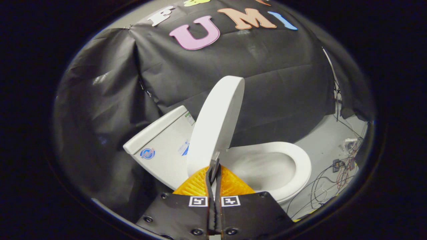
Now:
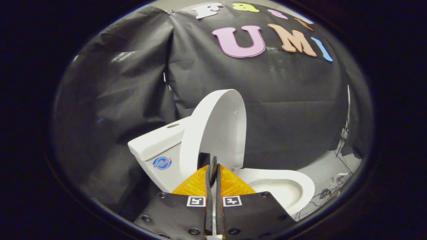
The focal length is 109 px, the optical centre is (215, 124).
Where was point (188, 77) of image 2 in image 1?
[161, 79]
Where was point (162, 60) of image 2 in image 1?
[134, 71]
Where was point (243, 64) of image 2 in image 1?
[205, 53]
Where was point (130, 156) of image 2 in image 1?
[130, 158]
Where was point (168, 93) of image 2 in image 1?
[148, 98]
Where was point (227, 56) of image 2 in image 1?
[188, 51]
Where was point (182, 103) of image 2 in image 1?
[163, 103]
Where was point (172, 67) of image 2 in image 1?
[145, 75]
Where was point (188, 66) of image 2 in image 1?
[159, 70]
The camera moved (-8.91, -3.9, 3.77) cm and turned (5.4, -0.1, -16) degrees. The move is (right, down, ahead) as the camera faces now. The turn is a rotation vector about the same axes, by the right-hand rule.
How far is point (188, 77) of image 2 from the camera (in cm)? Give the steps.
Same point in image 1: (161, 79)
Lens distortion: too large to triangulate
Depth ≈ 56.8 cm
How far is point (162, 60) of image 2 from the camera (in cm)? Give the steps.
Same point in image 1: (134, 71)
Lens distortion: too large to triangulate
Depth ≈ 48.5 cm
